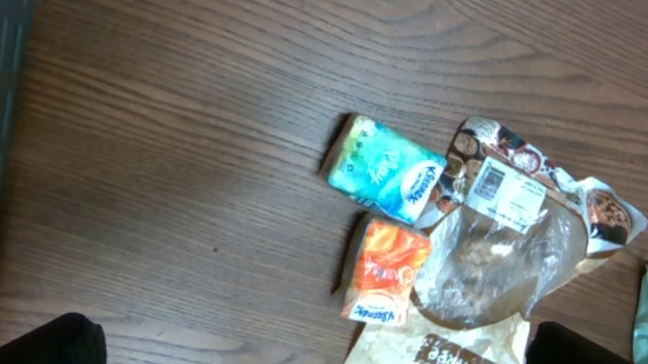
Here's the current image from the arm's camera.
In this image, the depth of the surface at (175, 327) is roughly 0.327 meters.
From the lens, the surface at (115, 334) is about 0.319 meters away.
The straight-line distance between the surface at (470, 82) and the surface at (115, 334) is 0.322 meters.
